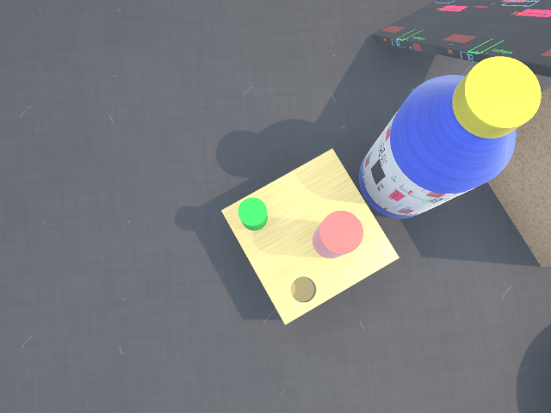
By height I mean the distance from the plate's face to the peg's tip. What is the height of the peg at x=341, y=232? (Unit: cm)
4.8 centimeters
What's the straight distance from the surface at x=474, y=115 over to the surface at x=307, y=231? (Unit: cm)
13.2 centimeters
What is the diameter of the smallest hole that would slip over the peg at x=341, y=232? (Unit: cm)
2.3 centimeters
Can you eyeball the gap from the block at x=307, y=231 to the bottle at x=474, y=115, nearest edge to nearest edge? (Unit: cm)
1.1 centimeters
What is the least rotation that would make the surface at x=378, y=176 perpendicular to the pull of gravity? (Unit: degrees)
90°
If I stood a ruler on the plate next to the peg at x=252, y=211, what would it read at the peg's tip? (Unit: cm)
2.5 centimeters
